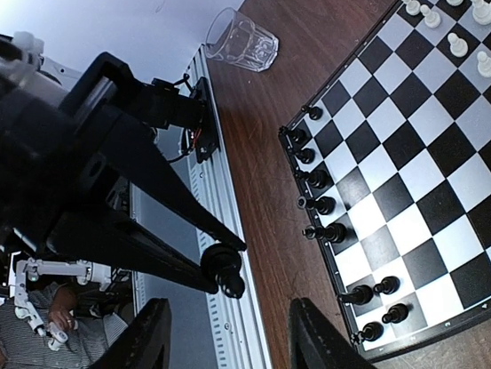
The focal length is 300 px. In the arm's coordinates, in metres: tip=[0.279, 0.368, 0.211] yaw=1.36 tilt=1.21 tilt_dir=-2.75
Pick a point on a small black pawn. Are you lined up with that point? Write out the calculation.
Small black pawn: at (389, 286)
Going straight down, the gripper lands at: (426, 281)
Offset right in the picture ≈ -0.031 m
Offset up in the picture ≈ 0.002 m
Picture right, in the arm's axes = (cos(yaw), sin(yaw)) = (cos(1.36), sin(1.36)) = (0.209, 0.978)
Picture up, in the arm's axes = (-sin(yaw), cos(yaw)) = (-0.978, 0.209)
Move = offset right * picture right + offset up * picture up = -0.031 * (0.209, 0.978) + 0.002 * (-0.978, 0.209) = (-0.008, -0.030) m
Target = tip + move = (0.279, 0.368) + (-0.008, -0.030) = (0.271, 0.338) m
Distance to move = sqrt((-0.008)^2 + (-0.030)^2) = 0.031 m
Lined up (within 0.02 m)? 0.031 >= 0.02, so no
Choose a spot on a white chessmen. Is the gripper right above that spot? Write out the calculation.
White chessmen: at (457, 44)
Going straight down, the gripper lands at: (426, 281)
Offset right in the picture ≈ 0.089 m
Offset up in the picture ≈ 0.161 m
Picture right, in the arm's axes = (cos(yaw), sin(yaw)) = (cos(1.36), sin(1.36)) = (0.209, 0.978)
Picture up, in the arm's axes = (-sin(yaw), cos(yaw)) = (-0.978, 0.209)
Move = offset right * picture right + offset up * picture up = 0.089 * (0.209, 0.978) + 0.161 * (-0.978, 0.209) = (-0.139, 0.121) m
Target = tip + move = (0.279, 0.368) + (-0.139, 0.121) = (0.140, 0.489) m
Distance to move = sqrt((-0.139)^2 + 0.121^2) = 0.184 m
Lined up (within 0.02 m)? 0.184 >= 0.02, so no
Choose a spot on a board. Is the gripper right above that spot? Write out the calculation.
Board: at (407, 140)
Going straight down, the gripper lands at: (426, 281)
Offset right in the picture ≈ 0.011 m, after correcting for the viewing angle (in raw pixels, the point is left of the landing spot)
Offset up in the picture ≈ 0.117 m
Picture right, in the arm's axes = (cos(yaw), sin(yaw)) = (cos(1.36), sin(1.36)) = (0.209, 0.978)
Picture up, in the arm's axes = (-sin(yaw), cos(yaw)) = (-0.978, 0.209)
Move = offset right * picture right + offset up * picture up = 0.011 * (0.209, 0.978) + 0.117 * (-0.978, 0.209) = (-0.112, 0.035) m
Target = tip + move = (0.279, 0.368) + (-0.112, 0.035) = (0.167, 0.403) m
Distance to move = sqrt((-0.112)^2 + 0.035^2) = 0.117 m
Lined up (within 0.02 m)? 0.117 >= 0.02, so no
